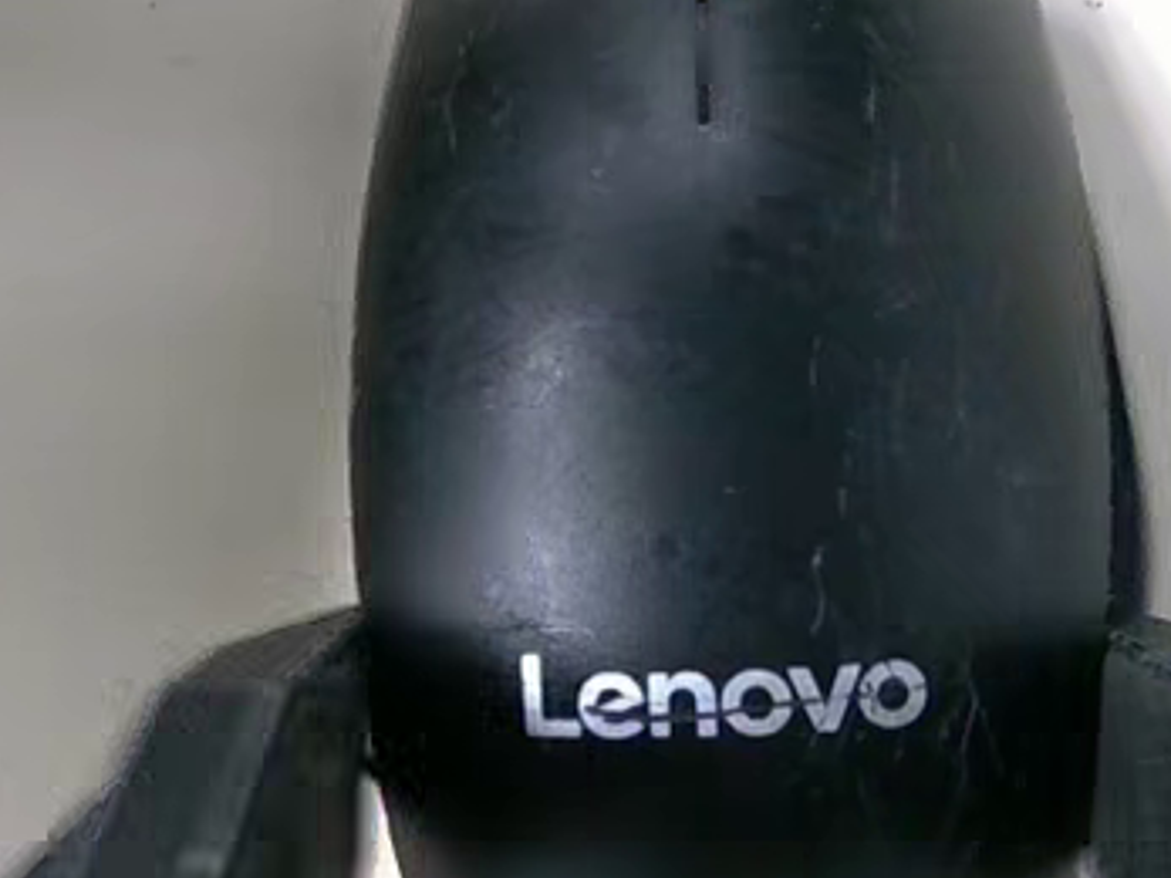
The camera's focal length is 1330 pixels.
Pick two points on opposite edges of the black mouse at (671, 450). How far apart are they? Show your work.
Real span ≈ 5.4 cm
Edges: (356, 450), (1108, 450)
Span in pixels = 1108 - 356 = 752 px
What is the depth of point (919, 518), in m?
0.08
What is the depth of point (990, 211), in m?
0.09
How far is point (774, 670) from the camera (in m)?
0.08
